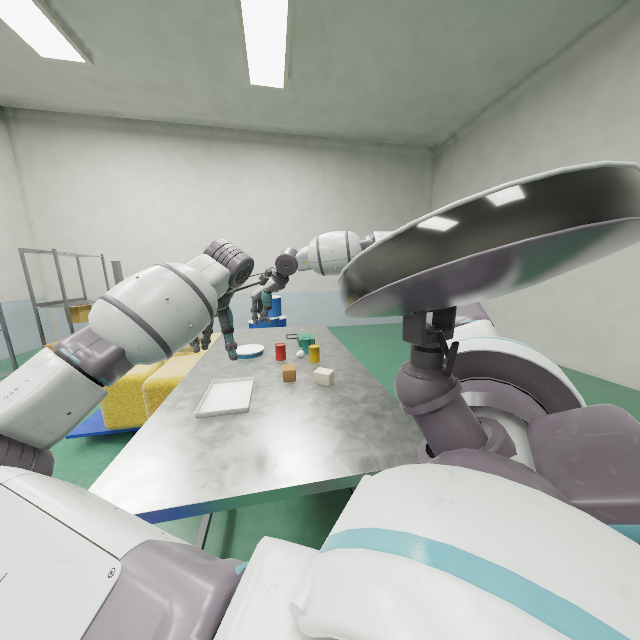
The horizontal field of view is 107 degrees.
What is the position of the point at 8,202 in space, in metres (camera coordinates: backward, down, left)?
(-4.111, -2.040, 5.408)

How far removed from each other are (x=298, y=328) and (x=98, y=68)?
15.908 feet

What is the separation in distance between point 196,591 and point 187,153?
20.649 feet

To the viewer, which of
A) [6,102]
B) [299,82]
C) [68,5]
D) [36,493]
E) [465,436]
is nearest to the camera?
[36,493]

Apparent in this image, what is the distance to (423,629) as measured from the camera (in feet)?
0.279

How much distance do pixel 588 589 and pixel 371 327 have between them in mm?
5866

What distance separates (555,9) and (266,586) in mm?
5200

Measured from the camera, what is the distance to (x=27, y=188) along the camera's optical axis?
4351mm

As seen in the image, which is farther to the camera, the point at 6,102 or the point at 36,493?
the point at 6,102

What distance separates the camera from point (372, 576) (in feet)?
0.345

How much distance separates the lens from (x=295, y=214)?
17.436ft

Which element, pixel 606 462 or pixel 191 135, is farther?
pixel 191 135

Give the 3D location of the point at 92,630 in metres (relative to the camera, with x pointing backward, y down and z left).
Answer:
(-0.128, 0.168, 0.123)

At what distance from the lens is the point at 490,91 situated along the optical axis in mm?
3884

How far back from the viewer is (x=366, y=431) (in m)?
0.742

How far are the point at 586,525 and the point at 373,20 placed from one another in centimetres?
449.5

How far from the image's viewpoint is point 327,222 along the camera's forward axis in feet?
17.978

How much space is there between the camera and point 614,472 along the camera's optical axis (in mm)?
184

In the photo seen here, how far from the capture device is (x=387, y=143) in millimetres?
5401

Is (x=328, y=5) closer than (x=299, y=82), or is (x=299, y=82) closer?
(x=328, y=5)

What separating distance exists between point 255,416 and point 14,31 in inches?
209.58

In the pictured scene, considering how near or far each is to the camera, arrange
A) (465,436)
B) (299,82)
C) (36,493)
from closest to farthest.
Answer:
1. (36,493)
2. (465,436)
3. (299,82)

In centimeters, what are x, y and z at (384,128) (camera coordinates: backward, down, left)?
(-485.0, -392.2, -132.1)
